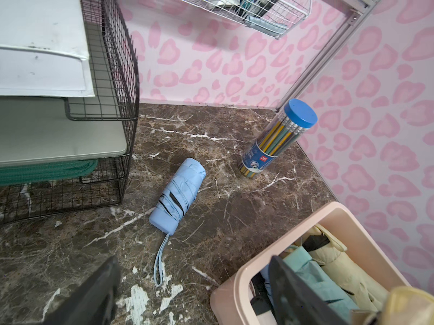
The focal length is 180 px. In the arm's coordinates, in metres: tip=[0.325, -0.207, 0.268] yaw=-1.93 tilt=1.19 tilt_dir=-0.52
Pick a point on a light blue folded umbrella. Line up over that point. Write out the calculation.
Light blue folded umbrella: at (178, 194)
Where the gripper would land: (131, 302)
Error right in the picture ≈ 0.051 m
Error up in the picture ≈ 0.162 m
Picture right, in the arm's axes = (cos(yaw), sin(yaw)) = (cos(-1.93), sin(-1.93)) = (-0.352, -0.936)
Picture up, in the arm's axes = (-sin(yaw), cos(yaw)) = (0.936, -0.352)
Move = error right × picture right + error up × picture up = 0.051 × (-0.352, -0.936) + 0.162 × (0.936, -0.352) = (0.134, -0.105) m
Target = tip + move = (0.325, -0.207) + (0.134, -0.105) = (0.459, -0.312) m
Length of the move = √(0.134² + (-0.105)²) = 0.170 m
Already lined up (within 0.02 m)? 0.170 ≥ 0.02, so no
